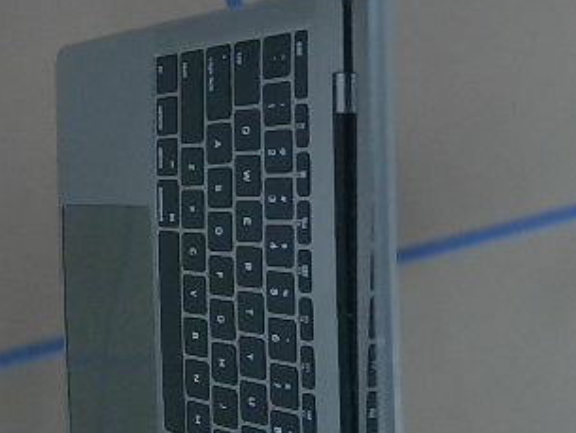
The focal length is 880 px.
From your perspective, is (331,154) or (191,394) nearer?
(331,154)

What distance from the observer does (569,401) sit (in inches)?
23.26

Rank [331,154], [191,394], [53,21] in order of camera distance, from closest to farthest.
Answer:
[331,154], [191,394], [53,21]

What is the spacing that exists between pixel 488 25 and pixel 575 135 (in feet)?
0.31

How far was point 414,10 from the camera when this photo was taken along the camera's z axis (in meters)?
0.56

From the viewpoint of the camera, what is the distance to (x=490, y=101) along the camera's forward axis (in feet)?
1.86

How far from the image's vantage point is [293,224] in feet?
0.73

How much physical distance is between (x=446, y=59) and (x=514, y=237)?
0.13 m

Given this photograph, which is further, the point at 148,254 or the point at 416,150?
the point at 416,150

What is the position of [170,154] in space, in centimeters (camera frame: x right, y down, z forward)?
(-3.5, -1.9, 26.1)

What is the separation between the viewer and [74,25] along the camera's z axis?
54.0 centimetres

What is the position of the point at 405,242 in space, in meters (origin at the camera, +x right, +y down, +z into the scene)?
(0.076, 0.017, 0.569)

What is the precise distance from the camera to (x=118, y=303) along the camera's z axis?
0.940 feet

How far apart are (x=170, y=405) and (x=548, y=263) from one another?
0.38 meters

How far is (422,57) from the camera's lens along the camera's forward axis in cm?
55.9

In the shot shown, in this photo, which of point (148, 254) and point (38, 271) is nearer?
point (148, 254)

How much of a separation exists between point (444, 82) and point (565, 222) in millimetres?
125

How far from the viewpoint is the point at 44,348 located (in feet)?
1.83

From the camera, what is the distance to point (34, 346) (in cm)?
55.8

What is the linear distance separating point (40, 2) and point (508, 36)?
0.29 meters

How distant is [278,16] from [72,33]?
34.8 cm

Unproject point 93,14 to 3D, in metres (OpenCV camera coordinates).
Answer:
(-0.119, -0.124, 0.540)

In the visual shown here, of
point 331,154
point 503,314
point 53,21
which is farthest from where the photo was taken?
point 503,314
